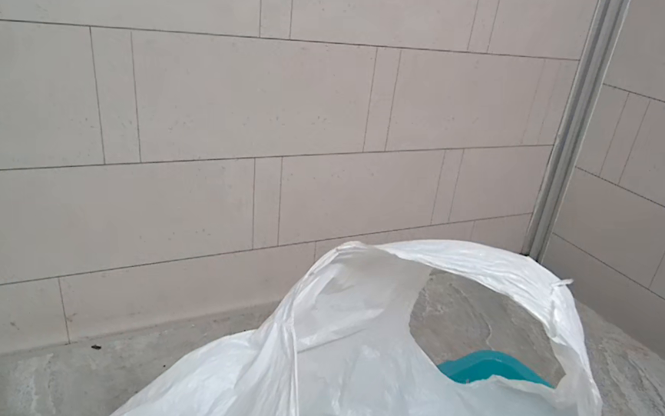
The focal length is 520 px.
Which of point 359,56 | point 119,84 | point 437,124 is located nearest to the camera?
point 119,84

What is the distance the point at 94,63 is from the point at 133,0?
0.071 metres

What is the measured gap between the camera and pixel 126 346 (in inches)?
23.64

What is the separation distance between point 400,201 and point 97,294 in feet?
1.440

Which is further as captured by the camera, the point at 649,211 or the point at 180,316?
the point at 649,211

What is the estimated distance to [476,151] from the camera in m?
0.834

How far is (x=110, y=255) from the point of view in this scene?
0.627 meters

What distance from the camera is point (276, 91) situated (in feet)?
2.126

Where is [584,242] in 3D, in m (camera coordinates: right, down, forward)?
(0.459, 0.063, 0.909)

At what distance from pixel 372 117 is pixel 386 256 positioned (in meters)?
0.526

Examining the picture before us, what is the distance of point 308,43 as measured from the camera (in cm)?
64.3

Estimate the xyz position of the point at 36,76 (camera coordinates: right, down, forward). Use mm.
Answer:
(-286, -115, 535)

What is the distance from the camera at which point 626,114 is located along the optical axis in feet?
2.722

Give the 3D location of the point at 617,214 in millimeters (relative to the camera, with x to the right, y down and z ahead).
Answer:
(486, 15, 852)

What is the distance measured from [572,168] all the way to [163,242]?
2.318 feet

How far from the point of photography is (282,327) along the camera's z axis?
8.22 inches

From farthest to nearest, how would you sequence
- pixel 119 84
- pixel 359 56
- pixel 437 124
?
pixel 437 124 > pixel 359 56 > pixel 119 84

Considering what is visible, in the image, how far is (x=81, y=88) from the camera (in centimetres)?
55.5

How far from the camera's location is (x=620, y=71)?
0.830 metres

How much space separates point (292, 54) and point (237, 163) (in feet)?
0.458

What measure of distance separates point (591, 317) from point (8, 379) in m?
0.760

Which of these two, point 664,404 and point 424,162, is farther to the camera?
point 424,162

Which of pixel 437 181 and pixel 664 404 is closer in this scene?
pixel 664 404
